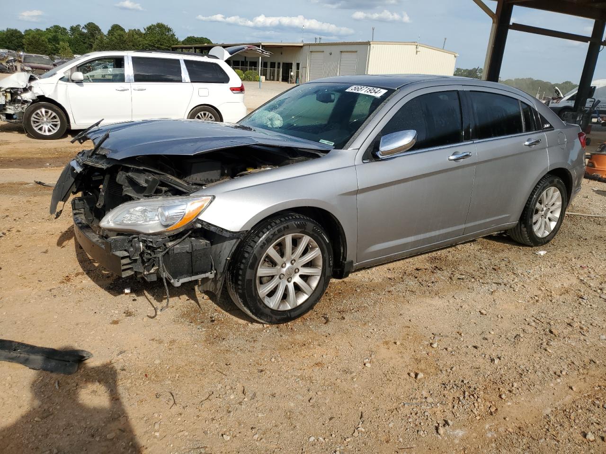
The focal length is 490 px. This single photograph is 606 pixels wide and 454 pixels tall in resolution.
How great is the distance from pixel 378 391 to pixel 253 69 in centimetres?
5642

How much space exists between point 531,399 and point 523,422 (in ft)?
0.78

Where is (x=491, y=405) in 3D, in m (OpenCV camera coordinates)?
(1.08, 1.02, 2.79)

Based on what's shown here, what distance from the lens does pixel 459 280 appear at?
4.51m

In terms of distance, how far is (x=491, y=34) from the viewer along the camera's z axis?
11.9m

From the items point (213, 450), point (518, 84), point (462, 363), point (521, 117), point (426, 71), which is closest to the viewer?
point (213, 450)

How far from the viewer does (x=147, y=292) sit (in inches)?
152

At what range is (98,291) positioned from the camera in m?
3.84

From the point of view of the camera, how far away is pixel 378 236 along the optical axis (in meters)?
3.83

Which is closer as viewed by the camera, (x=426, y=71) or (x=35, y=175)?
(x=35, y=175)

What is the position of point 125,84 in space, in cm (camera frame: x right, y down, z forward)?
(-377, -304, 1036)

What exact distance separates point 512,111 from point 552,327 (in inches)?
83.8

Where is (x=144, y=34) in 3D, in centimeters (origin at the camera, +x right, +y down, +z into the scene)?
(-2195, -2667, 6731)

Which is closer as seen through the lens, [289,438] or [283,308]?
[289,438]

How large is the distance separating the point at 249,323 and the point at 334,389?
92 centimetres

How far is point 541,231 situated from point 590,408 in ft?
9.15

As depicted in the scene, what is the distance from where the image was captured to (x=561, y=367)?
10.5 feet

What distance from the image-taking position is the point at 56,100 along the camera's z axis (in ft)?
33.9

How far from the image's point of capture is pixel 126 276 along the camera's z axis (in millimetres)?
3033

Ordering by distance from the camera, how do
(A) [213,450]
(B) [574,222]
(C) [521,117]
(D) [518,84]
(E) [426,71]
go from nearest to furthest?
(A) [213,450], (C) [521,117], (B) [574,222], (D) [518,84], (E) [426,71]

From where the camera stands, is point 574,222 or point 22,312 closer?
point 22,312

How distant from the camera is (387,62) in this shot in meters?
39.0

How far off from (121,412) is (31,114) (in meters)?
9.88
